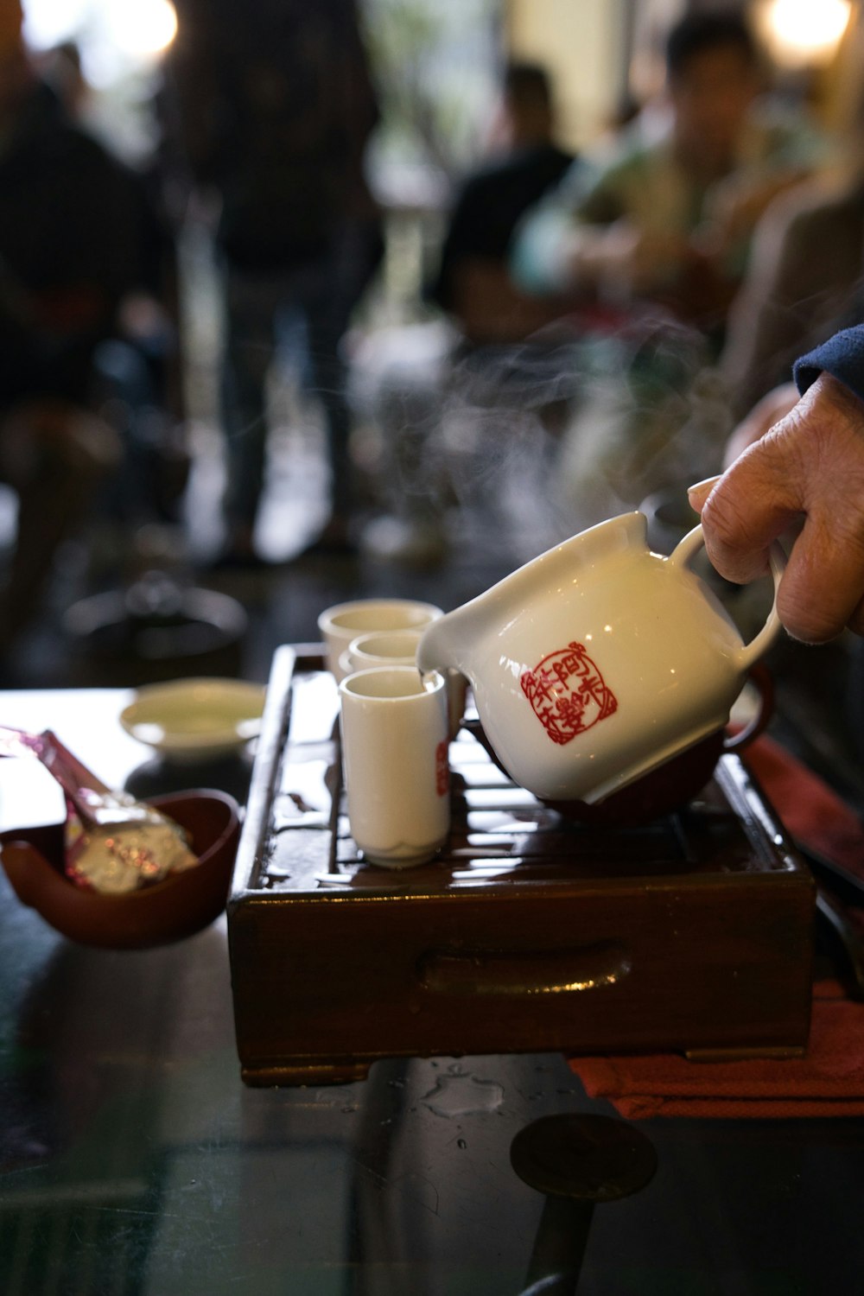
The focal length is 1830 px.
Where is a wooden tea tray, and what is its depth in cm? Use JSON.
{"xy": [503, 918], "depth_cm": 52.6}
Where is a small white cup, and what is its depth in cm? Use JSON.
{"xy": [397, 762], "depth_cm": 53.7}
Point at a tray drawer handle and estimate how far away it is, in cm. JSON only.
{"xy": [524, 969], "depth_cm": 53.7}
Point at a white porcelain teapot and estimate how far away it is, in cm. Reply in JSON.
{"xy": [599, 660], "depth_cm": 51.7}
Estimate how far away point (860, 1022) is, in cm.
55.1
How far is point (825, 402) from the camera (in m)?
0.518
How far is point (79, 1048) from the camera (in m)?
0.562
